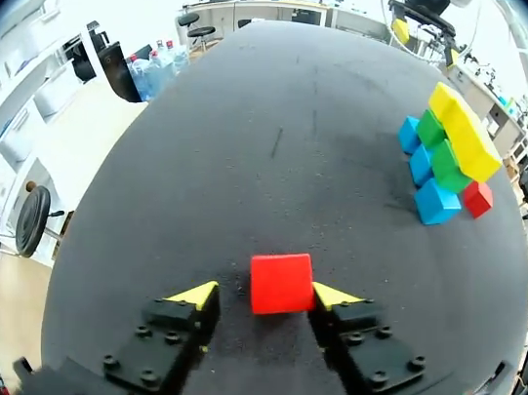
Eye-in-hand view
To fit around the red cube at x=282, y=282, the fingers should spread 3 cm.
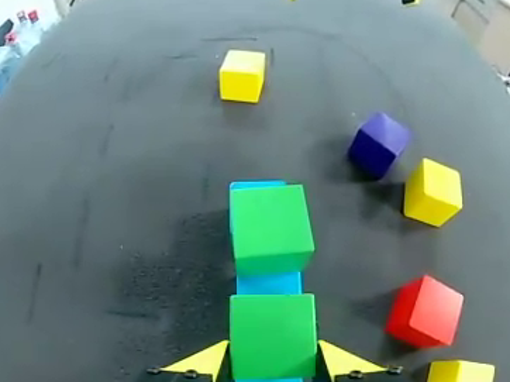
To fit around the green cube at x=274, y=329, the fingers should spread 3 cm.
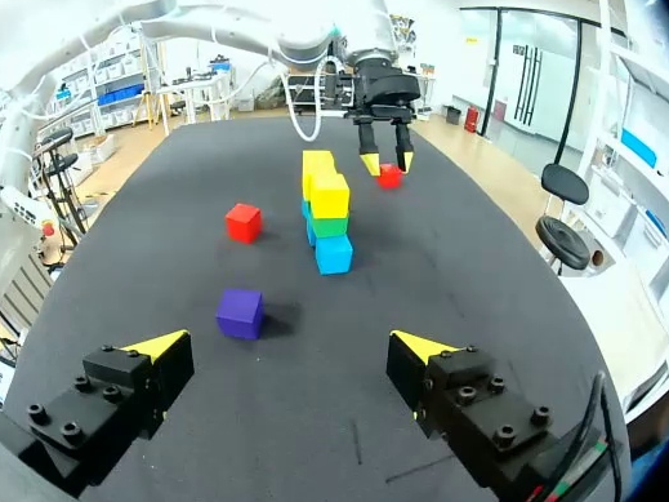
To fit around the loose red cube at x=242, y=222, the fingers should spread 4 cm.
